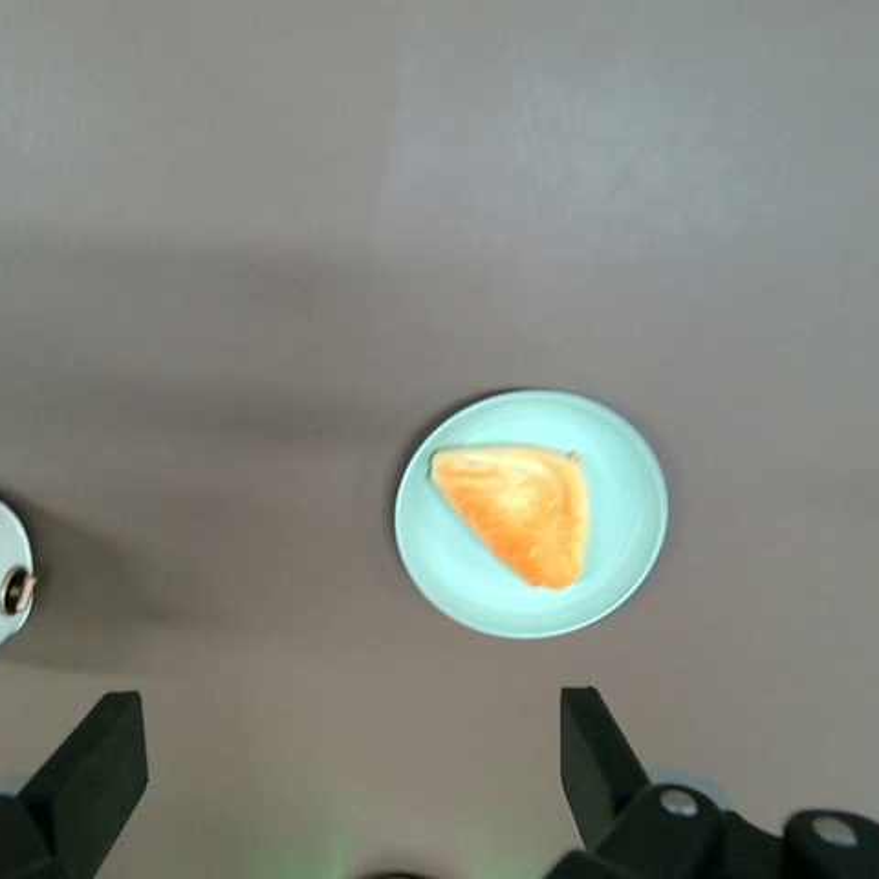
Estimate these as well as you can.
Input: Looking at the pale green plate, how wide is it?
Output: 20 cm
Input: depth of the pale green plate
Output: 56 cm
